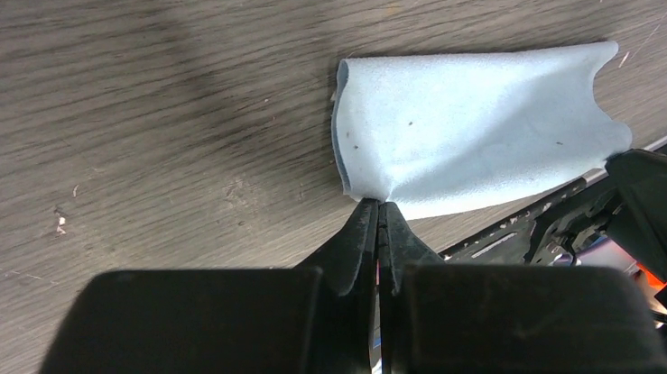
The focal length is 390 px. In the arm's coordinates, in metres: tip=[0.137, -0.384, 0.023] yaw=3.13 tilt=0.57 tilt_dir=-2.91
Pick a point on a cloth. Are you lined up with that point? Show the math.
Cloth: at (468, 130)
Where the gripper would land: (365, 193)
Offset right in the picture ≈ 0.047 m
Offset up in the picture ≈ 0.015 m
Picture right, in the arm's axes = (cos(yaw), sin(yaw)) = (cos(3.13), sin(3.13)) = (-1.000, 0.012)
Picture up, in the arm's axes = (-sin(yaw), cos(yaw)) = (-0.012, -1.000)
Move = offset right × picture right + offset up × picture up = 0.047 × (-1.000, 0.012) + 0.015 × (-0.012, -1.000) = (-0.047, -0.014) m
Goal = tip + move = (0.137, -0.384) + (-0.047, -0.014) = (0.090, -0.398) m
Length of the move = √((-0.047)² + (-0.014)²) = 0.049 m
Lined up (within 0.02 m)? 0.049 ≥ 0.02, so no
